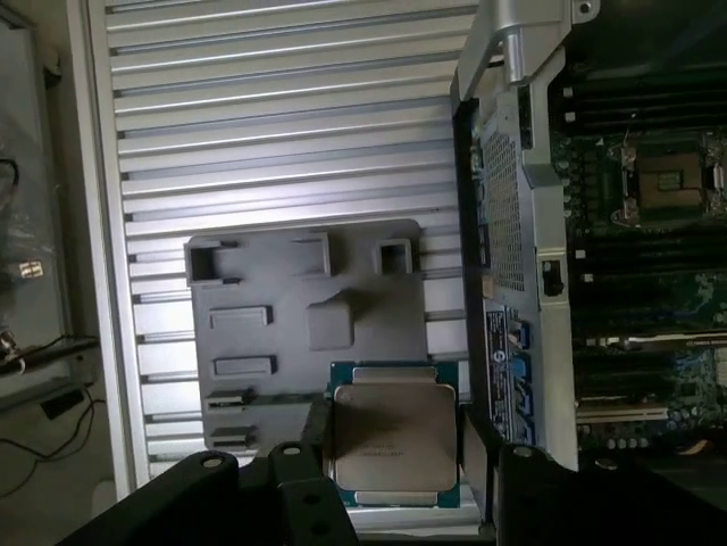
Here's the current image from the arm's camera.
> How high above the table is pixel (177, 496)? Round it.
33cm
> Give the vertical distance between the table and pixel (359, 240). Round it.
0cm
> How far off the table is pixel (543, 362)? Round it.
16cm
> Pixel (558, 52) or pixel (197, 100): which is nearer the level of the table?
Pixel (197, 100)
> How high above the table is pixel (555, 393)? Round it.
16cm
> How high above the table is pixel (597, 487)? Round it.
31cm
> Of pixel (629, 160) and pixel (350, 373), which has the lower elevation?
Pixel (629, 160)
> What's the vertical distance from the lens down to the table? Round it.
41cm
